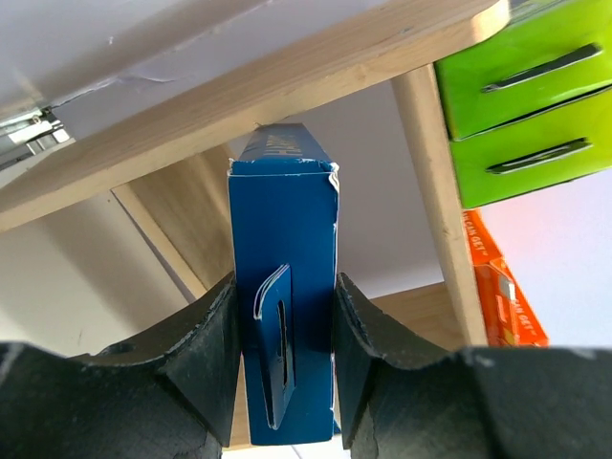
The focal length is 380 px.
<question>Could you tell me how far apart pixel (448, 298) and pixel (272, 90) really are? A rough figure will do.</question>
<answer>roughly 413 mm</answer>
<question>Between pixel (604, 223) and pixel (120, 199), how far is it? A rough figure will do.</question>
<answer>roughly 600 mm</answer>
<question>Which is the closer of the two, pixel (272, 90) or pixel (604, 223)?</question>
<answer>pixel (272, 90)</answer>
<question>Along the camera's viewing axis, how much farther is pixel (448, 298) than pixel (499, 128)? A rough figure will do.</question>
<answer>roughly 307 mm</answer>
